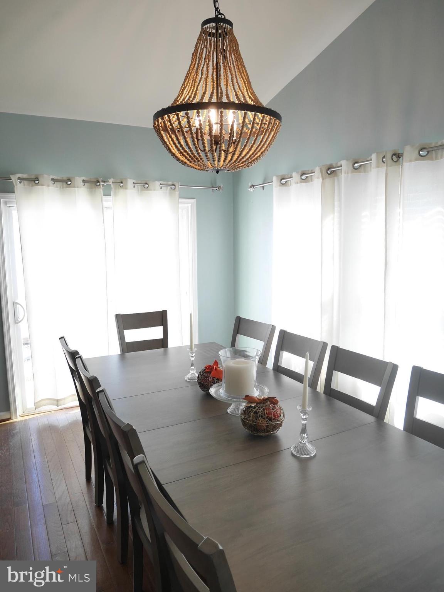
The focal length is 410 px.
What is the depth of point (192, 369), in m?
2.562
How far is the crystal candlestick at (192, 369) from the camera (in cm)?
261.1
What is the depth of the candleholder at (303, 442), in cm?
166.4
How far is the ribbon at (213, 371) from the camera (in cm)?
231.2
